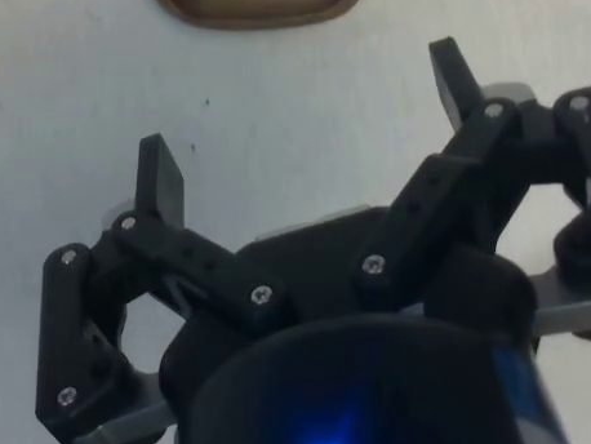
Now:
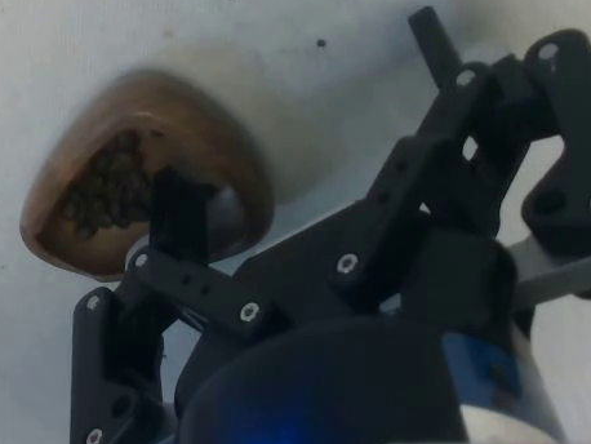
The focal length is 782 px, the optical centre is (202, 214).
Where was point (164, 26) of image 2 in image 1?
out of view
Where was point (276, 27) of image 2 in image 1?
out of view
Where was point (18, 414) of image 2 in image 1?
[35, 194]
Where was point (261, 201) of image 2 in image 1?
out of view
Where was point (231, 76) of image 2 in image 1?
out of view
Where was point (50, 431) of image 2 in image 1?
[55, 220]
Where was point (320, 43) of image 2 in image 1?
out of view
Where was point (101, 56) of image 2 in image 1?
out of view
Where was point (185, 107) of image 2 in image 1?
out of view
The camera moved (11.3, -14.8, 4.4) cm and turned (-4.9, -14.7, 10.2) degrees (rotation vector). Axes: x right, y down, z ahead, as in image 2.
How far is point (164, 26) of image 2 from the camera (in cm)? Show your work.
Same point in image 1: out of view, so can't triangulate
Depth ~ 24.8 cm
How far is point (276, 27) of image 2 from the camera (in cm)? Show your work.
Same point in image 1: out of view, so can't triangulate
Depth ~ 24.6 cm
